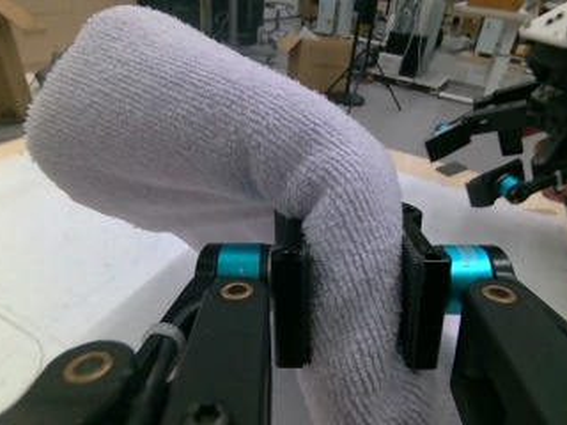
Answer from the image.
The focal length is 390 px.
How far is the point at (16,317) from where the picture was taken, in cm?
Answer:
23 cm.
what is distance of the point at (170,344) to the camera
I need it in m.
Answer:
0.07 m.
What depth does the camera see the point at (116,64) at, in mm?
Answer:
93 mm.
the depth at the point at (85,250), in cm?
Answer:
28 cm.
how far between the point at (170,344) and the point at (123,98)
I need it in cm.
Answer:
6 cm.
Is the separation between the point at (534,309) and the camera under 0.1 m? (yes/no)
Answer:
Yes.
